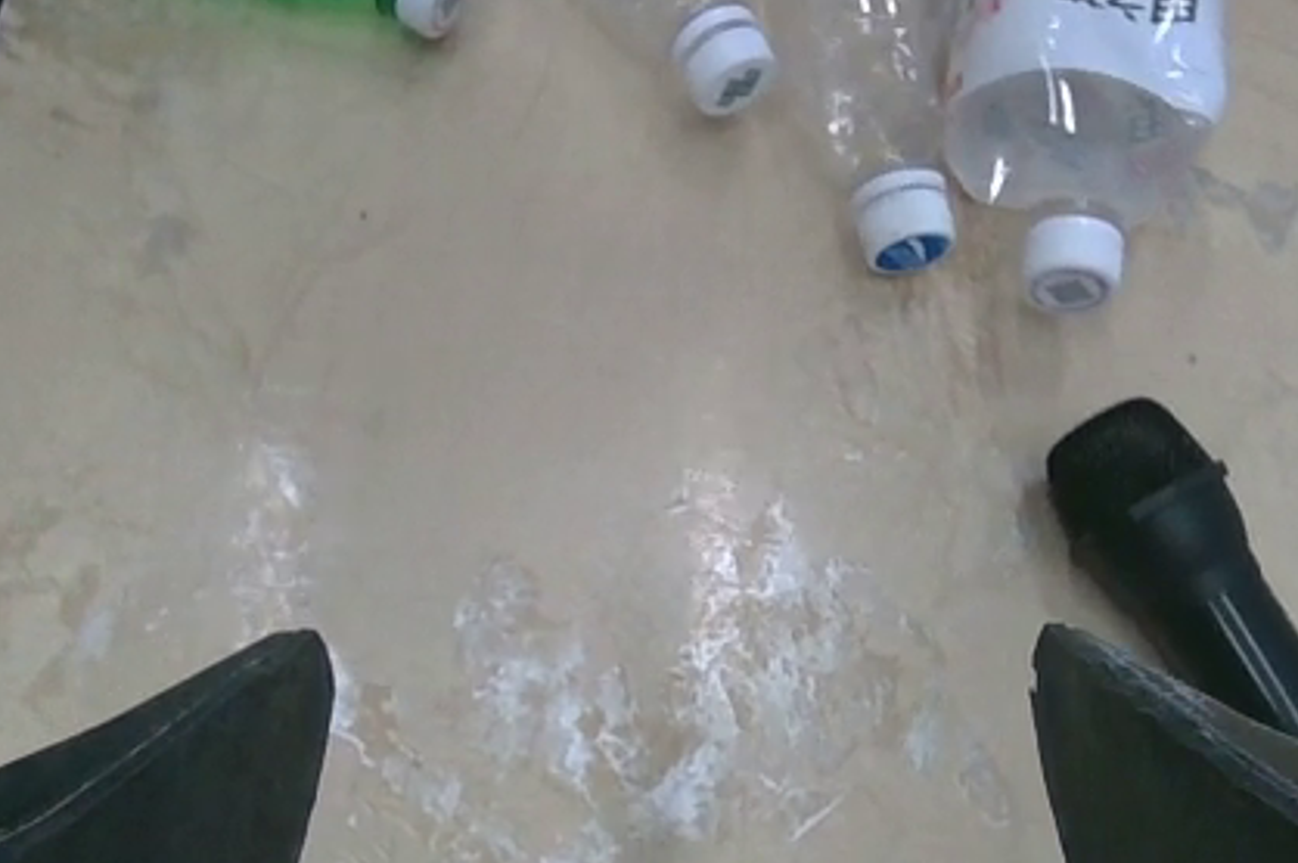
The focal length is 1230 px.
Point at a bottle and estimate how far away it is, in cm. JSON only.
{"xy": [1088, 88], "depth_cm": 36.9}
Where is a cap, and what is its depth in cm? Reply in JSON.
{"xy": [721, 57], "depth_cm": 38.9}
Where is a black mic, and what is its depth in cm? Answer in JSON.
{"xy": [1150, 516], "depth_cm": 34.4}
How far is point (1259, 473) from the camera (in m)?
0.405
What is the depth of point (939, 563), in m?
0.379
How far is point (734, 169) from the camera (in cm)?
42.4
